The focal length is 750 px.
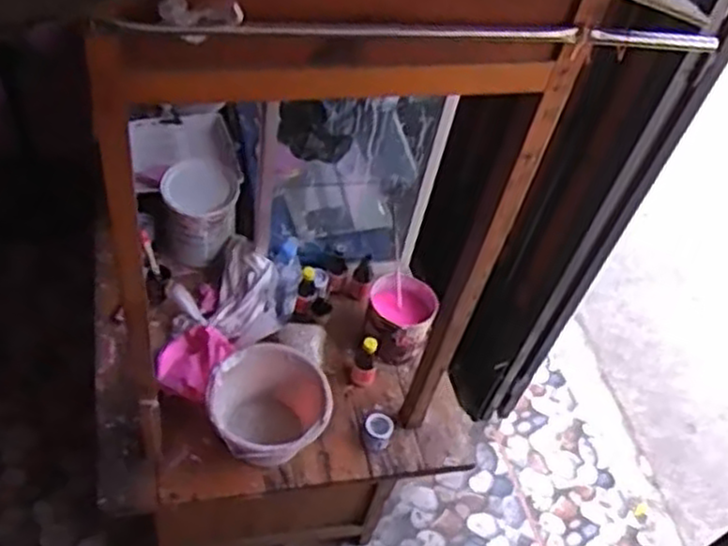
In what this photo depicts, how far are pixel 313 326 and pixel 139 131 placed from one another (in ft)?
2.76

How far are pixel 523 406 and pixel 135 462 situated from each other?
1.57 meters

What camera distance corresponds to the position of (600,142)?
189.5 centimetres

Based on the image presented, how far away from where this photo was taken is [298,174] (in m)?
2.06

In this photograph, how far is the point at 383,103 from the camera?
1.55m

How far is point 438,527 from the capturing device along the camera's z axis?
2.32m

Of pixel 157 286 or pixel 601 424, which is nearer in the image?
pixel 157 286

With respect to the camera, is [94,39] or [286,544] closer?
[94,39]

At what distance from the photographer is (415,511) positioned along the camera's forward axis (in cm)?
234.9

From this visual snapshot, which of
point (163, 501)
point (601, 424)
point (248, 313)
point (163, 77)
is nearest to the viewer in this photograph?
point (163, 77)

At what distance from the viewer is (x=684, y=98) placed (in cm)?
156.3

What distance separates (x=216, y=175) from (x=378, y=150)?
48.3cm

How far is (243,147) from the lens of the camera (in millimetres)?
2041

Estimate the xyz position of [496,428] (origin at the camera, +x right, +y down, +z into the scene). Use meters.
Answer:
(0.450, 0.533, 2.602)

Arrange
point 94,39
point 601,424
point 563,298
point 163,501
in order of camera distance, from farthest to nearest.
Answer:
point 601,424, point 563,298, point 163,501, point 94,39

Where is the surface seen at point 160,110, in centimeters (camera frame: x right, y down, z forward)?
(-59.6, -47.6, 216.8)

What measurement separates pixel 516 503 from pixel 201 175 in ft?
4.69

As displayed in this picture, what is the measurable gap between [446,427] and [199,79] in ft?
3.50

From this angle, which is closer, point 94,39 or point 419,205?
point 94,39

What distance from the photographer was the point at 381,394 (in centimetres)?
170.9

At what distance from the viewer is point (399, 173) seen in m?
1.69

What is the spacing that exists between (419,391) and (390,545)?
0.90m

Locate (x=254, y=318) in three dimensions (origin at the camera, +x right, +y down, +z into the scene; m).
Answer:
(-0.259, 0.108, 1.751)
